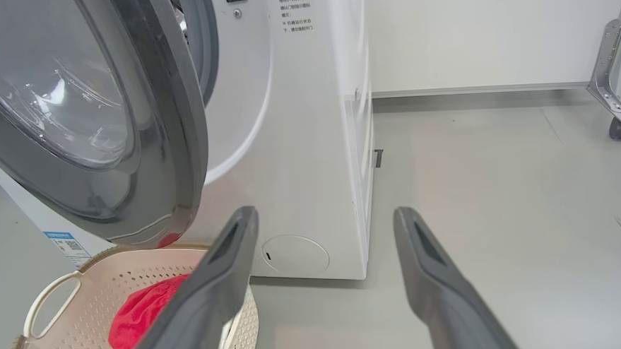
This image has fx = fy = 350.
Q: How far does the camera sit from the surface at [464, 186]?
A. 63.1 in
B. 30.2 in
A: B
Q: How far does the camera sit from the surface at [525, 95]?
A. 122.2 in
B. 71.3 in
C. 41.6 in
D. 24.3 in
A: C
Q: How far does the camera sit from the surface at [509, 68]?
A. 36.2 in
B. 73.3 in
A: A
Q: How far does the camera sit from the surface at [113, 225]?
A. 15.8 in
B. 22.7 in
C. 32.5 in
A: A
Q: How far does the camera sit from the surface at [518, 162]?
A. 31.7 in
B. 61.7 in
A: A
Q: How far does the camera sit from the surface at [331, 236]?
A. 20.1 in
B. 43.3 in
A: A
